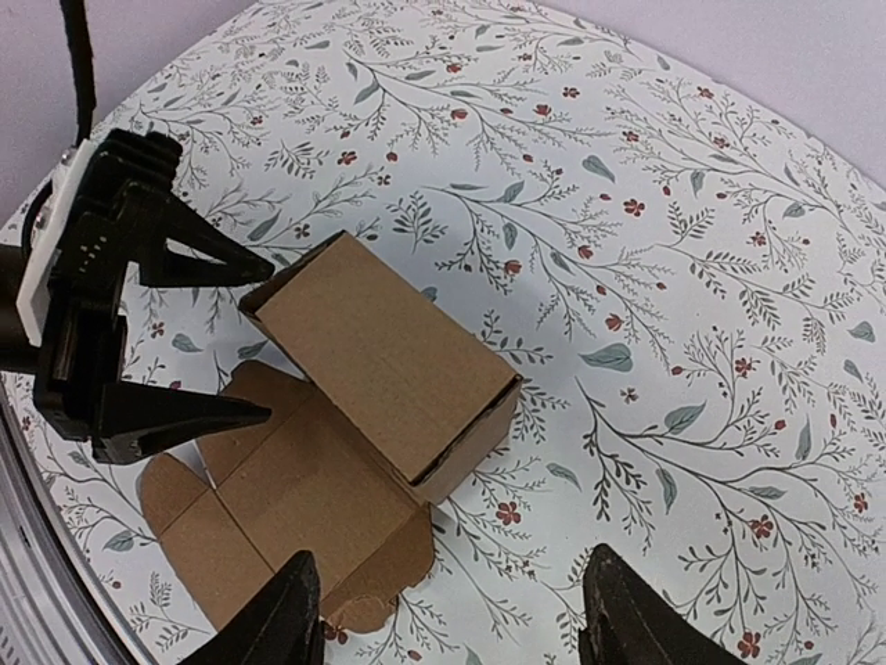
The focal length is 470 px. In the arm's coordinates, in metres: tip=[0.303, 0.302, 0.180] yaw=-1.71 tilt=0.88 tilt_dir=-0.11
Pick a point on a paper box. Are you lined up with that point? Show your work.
Paper box: at (388, 353)
Spot straight below the gripper: (462, 552)
Error right in the picture ≈ -0.026 m
Error up in the picture ≈ 0.081 m
Picture right, in the arm's axes = (cos(yaw), sin(yaw)) = (cos(-1.71), sin(-1.71)) = (-0.139, -0.990)
Picture up, in the arm's axes = (-sin(yaw), cos(yaw)) = (0.990, -0.139)
Move = error right · picture right + error up · picture up = -0.026 · (-0.139, -0.990) + 0.081 · (0.990, -0.139) = (0.084, 0.014) m
Goal = tip + move = (0.303, 0.302) + (0.084, 0.014) = (0.387, 0.316) m
Distance to move = √(0.084² + 0.014²) = 0.085 m
Lined up (within 0.02 m)? 0.085 ≥ 0.02, so no
